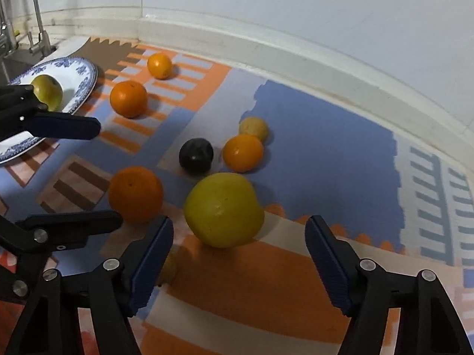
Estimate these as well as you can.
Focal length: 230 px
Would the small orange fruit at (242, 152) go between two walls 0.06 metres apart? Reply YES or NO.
YES

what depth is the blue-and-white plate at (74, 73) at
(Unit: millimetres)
253 millimetres

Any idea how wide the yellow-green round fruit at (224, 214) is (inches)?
1.7 inches

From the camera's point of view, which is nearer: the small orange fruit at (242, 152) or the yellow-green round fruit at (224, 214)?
The yellow-green round fruit

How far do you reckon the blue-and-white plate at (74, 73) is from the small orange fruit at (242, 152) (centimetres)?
27.5 centimetres

